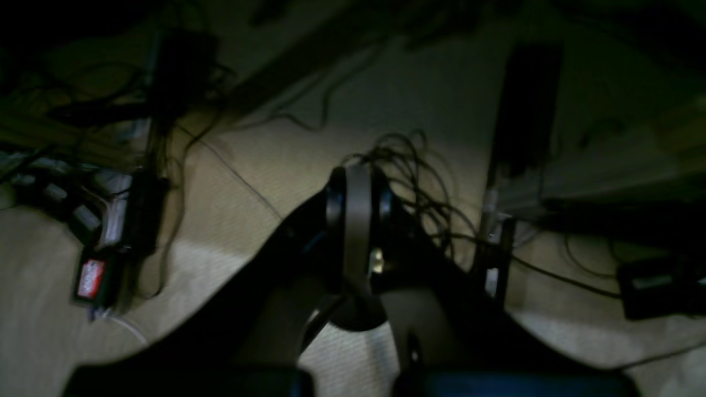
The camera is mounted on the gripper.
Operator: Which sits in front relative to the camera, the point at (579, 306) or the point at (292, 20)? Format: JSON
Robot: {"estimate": "point at (579, 306)"}
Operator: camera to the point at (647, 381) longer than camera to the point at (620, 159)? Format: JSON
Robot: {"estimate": true}
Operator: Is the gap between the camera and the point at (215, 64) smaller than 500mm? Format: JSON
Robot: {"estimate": false}
